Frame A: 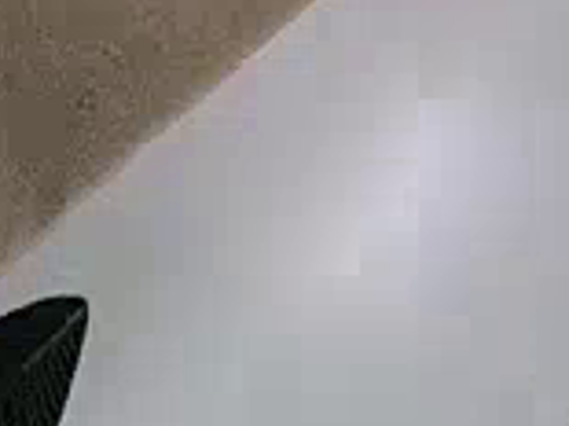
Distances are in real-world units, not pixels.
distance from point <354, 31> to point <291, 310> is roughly sixteen centimetres
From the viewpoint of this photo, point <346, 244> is forty-six centimetres away.
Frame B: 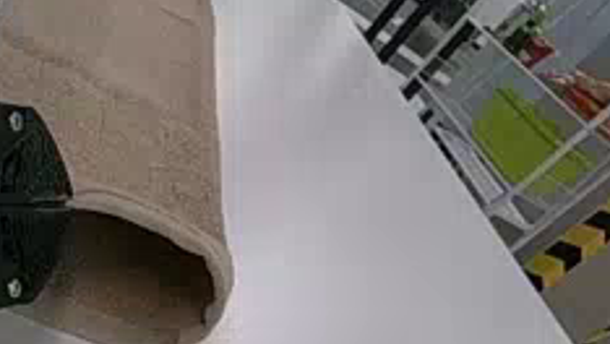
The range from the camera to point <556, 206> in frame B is one hundred ninety centimetres.
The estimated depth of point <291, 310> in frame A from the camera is forty-three centimetres.
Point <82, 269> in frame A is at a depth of thirty-six centimetres.
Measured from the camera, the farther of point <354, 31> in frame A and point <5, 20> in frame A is point <354, 31> in frame A.
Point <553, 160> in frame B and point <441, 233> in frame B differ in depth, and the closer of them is point <441, 233> in frame B.
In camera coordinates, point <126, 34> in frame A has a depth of thirty-five centimetres.
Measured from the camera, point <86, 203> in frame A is thirty-six centimetres away.
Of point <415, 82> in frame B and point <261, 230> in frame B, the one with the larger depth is point <415, 82> in frame B.
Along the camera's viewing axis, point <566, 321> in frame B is two hundred sixty-six centimetres out.
